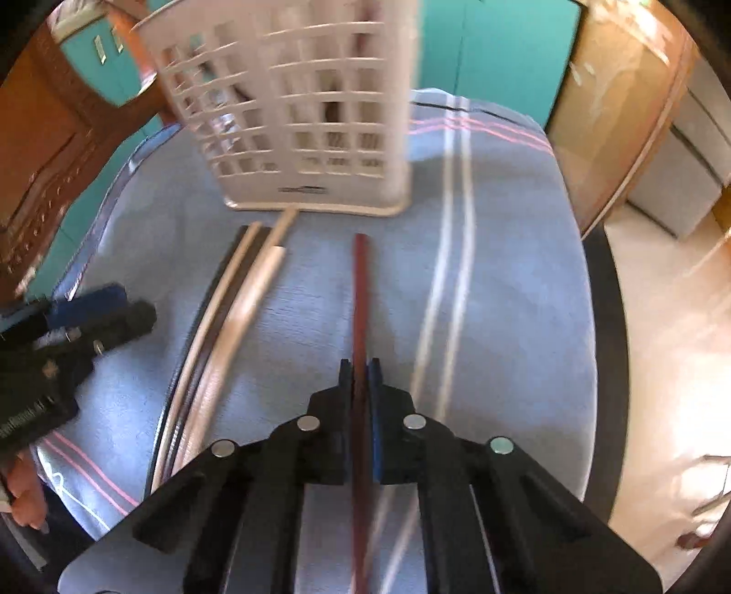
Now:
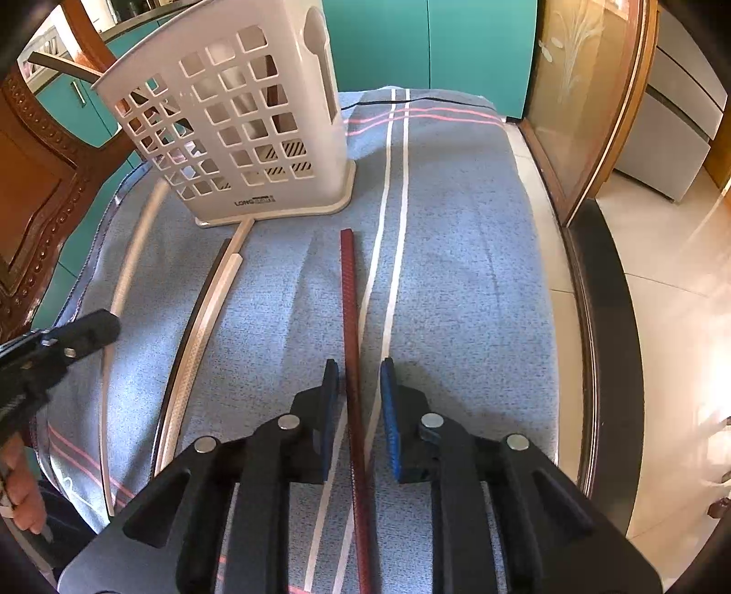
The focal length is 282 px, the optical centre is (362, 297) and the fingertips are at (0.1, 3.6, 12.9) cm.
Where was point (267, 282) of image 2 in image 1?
[317, 284]
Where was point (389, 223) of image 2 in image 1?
[453, 239]
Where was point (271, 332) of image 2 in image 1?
[323, 344]
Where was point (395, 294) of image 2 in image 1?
[459, 314]
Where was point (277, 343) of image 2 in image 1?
[330, 356]
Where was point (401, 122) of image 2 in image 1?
[459, 132]
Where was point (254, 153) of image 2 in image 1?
[321, 138]
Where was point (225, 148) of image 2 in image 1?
[287, 125]
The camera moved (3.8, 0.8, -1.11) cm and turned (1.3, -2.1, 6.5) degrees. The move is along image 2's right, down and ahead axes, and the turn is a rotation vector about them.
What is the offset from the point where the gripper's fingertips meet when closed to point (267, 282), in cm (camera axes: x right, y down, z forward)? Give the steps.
In image 1: (317, 284)
Lens distortion: small
With the camera's turn undone = (317, 284) rotated by (-1.3, 2.1, -6.5) degrees = (327, 295)
Disparity in x = 327 - 267 = 60 px
Pixels from centre = 327 - 362 = -35 px
Depth = (focal length × move right - pixels from centre × move ahead) / disparity = (282 × 3.8 - (-35) × (-1.11)) / 60 = (1071.6 - 38.85) / 60 = 1032.75 / 60 = 17.2 cm
Right of the camera ≈ -6.0 cm
Down from the camera ≈ -1.0 cm
From the fingertips = (right, down, depth) - fingertips = (-6.0, -1.0, 17.2) - (0.1, 3.6, 12.9) = (-6.1, -4.6, 4.3) cm
Between the fingers? no
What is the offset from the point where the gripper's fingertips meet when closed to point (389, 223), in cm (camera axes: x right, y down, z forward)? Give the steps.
In image 1: (453, 239)
Lens distortion: small
With the camera's turn undone = (453, 239) rotated by (-1.3, 2.1, -6.5) degrees = (457, 234)
Disparity in x = 457 - 389 = 68 px
Pixels from centre = 457 - 362 = 95 px
Depth = (focal length × move right - pixels from centre × move ahead) / disparity = (282 × 3.8 - 95 × (-1.11)) / 68 = (1071.6 - (-105.45)) / 68 = 1177.05 / 68 = 17.3 cm
Right of the camera ≈ 1.8 cm
Down from the camera ≈ -4.7 cm
From the fingertips = (right, down, depth) - fingertips = (1.8, -4.7, 17.3) - (0.1, 3.6, 12.9) = (1.7, -8.3, 4.4) cm
Between the fingers? no
